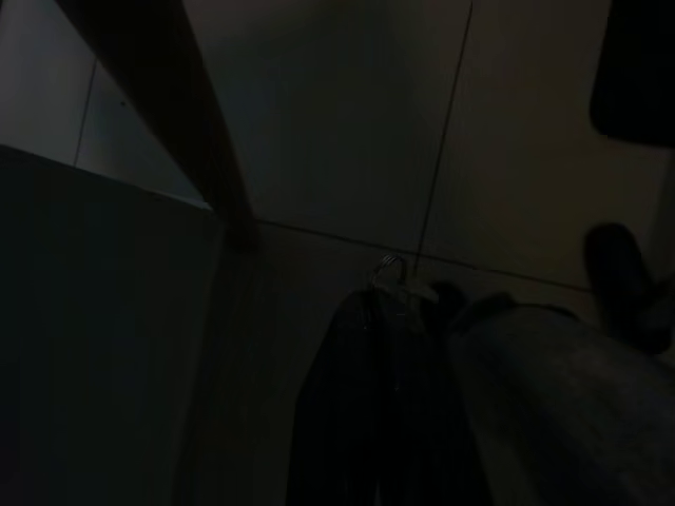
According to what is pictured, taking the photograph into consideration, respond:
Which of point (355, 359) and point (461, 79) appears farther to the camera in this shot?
point (461, 79)

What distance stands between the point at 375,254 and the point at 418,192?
10.8 centimetres

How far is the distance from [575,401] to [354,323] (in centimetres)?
10.6

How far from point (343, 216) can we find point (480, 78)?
27.8 cm

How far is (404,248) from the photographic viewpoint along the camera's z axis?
23.98 inches

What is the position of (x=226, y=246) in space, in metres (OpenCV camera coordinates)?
(-0.165, -0.011, 0.626)

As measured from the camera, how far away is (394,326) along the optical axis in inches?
3.33

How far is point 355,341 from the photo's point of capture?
8.1cm

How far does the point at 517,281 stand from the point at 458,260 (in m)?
0.089

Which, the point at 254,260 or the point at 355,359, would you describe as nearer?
the point at 355,359

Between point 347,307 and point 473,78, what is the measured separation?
1.976 feet

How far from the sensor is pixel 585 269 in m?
0.593

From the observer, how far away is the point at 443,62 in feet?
1.976

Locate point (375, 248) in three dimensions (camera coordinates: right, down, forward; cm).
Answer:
(5.5, -0.8, 61.2)

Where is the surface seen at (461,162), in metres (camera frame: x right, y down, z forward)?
(0.177, -0.130, 0.603)

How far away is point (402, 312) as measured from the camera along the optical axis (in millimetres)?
90

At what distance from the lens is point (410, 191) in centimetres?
60.8

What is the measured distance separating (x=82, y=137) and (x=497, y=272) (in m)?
0.645

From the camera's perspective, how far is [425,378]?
71mm

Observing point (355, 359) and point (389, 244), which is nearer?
point (355, 359)

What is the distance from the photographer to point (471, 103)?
0.601m
